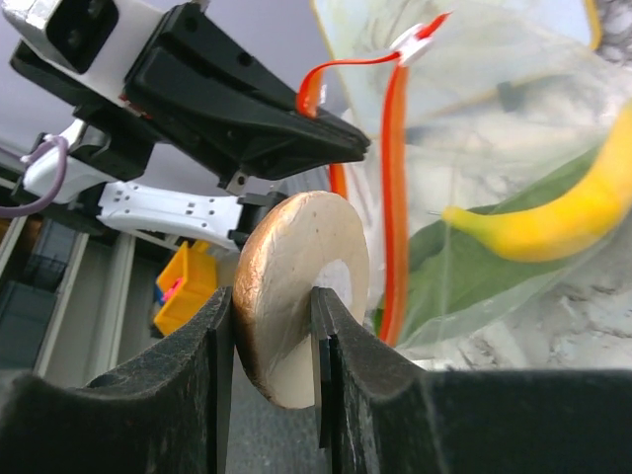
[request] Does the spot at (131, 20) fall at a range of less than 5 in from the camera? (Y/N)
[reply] N
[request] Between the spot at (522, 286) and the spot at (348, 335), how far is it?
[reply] 9.0 in
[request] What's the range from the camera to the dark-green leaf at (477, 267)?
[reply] 11.2 in
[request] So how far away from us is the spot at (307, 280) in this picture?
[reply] 5.7 in
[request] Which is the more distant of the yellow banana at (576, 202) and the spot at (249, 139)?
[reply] the yellow banana at (576, 202)
